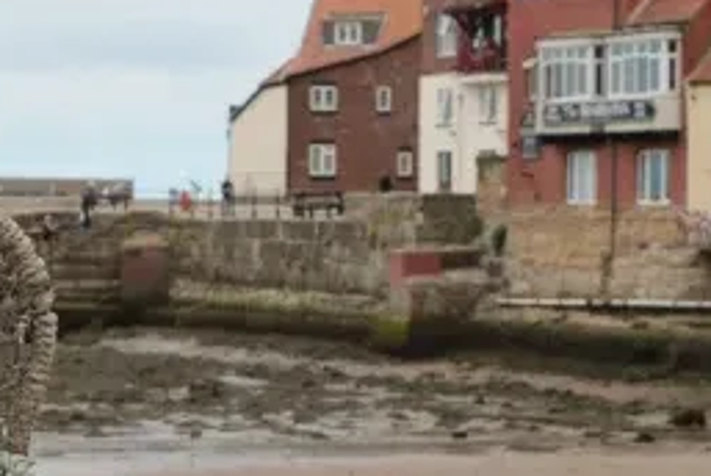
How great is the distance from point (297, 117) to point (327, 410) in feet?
94.5

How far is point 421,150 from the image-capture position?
59778mm

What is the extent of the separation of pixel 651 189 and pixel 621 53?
3137mm

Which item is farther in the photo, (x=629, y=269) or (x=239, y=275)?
(x=239, y=275)

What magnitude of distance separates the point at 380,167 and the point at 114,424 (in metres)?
30.3

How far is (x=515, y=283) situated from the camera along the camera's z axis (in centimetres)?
4930

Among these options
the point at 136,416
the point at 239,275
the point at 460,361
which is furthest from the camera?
the point at 239,275

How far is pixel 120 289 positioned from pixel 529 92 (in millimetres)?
13487

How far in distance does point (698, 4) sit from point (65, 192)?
106 feet

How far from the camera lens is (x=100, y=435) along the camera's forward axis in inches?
1246

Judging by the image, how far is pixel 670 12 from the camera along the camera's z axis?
48406mm

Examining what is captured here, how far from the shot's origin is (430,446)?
3036 centimetres

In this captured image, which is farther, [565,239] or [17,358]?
[565,239]

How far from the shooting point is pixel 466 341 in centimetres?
4689

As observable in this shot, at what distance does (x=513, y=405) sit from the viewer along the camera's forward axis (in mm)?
36952

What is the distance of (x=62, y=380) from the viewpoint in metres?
41.3

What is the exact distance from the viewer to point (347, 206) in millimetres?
56134

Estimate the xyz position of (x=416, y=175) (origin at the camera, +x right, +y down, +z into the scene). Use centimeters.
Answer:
(164, -168, 6287)

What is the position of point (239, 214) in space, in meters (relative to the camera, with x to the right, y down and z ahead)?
(-2.97, -0.60, 60.02)

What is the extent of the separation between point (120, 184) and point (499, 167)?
85.9ft

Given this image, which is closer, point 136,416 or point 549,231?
point 136,416

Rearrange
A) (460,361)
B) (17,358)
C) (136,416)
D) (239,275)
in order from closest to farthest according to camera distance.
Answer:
(17,358)
(136,416)
(460,361)
(239,275)

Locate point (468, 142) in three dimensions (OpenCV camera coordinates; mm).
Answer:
(2798, -2354, 57548)
